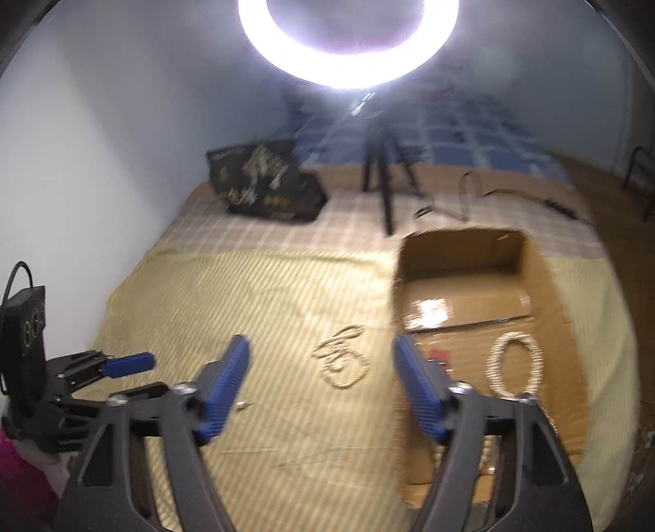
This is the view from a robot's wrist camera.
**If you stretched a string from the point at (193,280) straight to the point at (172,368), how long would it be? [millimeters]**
163 mm

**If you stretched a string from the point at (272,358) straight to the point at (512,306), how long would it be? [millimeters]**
289 mm

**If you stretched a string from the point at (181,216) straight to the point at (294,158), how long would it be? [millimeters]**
399 mm

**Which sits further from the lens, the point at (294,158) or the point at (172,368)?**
the point at (294,158)

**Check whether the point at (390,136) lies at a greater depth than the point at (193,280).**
no

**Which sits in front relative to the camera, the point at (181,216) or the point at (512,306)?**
the point at (512,306)

